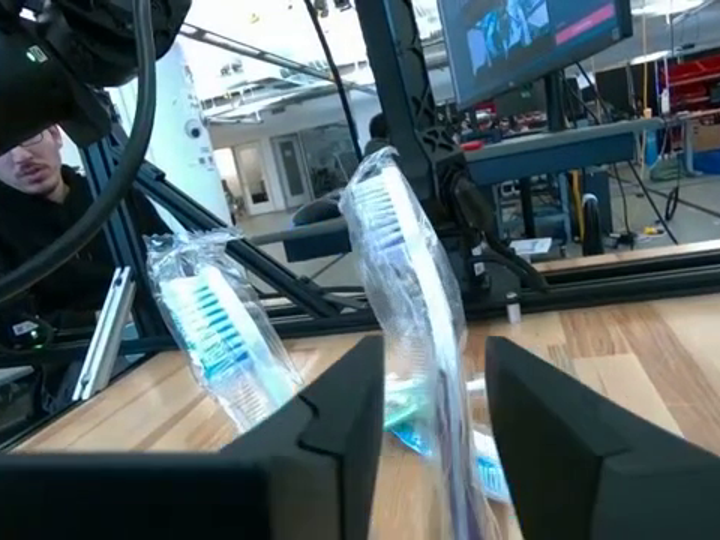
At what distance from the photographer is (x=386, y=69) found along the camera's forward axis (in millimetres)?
430

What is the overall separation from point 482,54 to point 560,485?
1.165 metres

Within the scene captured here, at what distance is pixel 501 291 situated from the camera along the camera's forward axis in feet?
1.545

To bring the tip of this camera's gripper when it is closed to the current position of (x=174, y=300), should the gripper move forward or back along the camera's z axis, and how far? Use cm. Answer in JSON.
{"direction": "forward", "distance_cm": 1.9}

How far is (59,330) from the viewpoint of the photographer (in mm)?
693

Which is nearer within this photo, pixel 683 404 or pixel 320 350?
pixel 683 404

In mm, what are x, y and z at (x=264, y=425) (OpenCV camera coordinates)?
(-13, 21, 67)

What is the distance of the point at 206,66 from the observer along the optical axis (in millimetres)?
4374

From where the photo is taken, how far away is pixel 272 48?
14.511 ft

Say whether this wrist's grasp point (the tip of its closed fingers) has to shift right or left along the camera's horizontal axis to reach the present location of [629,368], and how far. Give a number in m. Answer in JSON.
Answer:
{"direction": "right", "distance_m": 0.171}

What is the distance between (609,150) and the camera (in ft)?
2.840

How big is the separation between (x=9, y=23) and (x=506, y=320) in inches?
16.38

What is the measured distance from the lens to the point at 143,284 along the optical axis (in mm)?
574

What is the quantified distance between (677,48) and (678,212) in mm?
1664

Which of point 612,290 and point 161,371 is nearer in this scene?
point 612,290

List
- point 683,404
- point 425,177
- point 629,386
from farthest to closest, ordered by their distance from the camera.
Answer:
point 425,177, point 629,386, point 683,404

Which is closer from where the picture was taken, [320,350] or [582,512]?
[582,512]

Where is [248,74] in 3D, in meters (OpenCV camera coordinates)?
(-1.001, -1.763, 4.434)

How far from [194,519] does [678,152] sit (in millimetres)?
5886

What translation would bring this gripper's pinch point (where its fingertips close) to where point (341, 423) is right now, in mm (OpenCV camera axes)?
(-20, 2, -42)

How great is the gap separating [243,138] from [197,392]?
14.408 ft

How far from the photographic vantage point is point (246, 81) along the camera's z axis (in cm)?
444.9

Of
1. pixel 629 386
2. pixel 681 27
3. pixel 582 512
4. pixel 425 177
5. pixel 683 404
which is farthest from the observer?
pixel 681 27

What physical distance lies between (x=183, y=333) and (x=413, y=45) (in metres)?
0.390

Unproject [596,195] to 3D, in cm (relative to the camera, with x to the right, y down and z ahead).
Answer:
(67.4, -21.2, 134.6)

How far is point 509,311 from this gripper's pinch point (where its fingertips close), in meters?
0.367

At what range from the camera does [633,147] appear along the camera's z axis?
0.867 meters
